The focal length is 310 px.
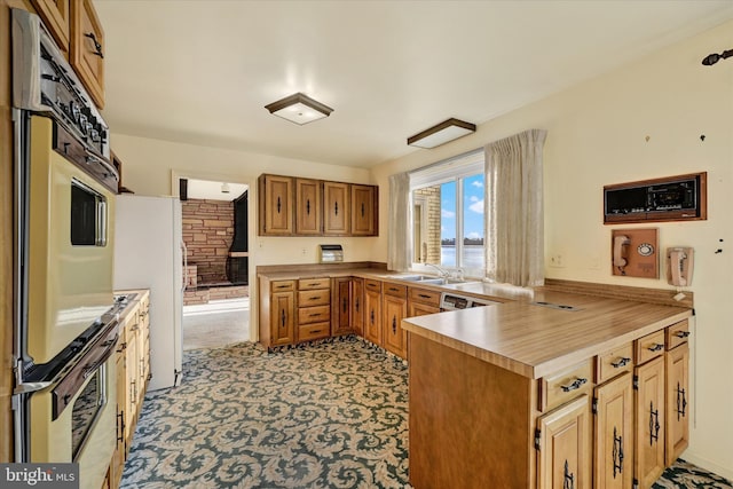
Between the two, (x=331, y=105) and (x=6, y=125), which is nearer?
(x=6, y=125)

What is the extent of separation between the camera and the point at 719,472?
1.78 metres

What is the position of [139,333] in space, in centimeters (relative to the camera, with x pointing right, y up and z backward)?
(-164, -65, -224)

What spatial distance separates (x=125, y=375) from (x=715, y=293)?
3.45 metres

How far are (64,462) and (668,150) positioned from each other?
3.18 metres

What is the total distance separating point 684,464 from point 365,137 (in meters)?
3.71

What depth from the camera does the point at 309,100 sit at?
262 centimetres

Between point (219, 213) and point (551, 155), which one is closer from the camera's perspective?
point (551, 155)

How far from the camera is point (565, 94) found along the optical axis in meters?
2.52

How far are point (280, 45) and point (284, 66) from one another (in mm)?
234

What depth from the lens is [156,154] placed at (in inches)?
145

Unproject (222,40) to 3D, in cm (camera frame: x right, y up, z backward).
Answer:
(-89, 126, -191)

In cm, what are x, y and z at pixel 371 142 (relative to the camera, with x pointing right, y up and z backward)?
(6, 127, -386)

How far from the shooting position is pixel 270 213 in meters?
4.03

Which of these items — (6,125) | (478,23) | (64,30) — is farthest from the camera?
(478,23)

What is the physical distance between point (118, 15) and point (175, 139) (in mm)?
2139

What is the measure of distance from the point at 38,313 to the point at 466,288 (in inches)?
108

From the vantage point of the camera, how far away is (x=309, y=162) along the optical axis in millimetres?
4648

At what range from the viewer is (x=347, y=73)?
7.51 feet

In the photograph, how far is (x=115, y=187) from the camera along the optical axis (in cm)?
136

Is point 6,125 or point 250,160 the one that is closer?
point 6,125

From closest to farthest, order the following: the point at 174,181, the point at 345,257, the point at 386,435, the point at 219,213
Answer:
the point at 386,435
the point at 174,181
the point at 345,257
the point at 219,213

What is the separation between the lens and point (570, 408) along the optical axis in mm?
1223
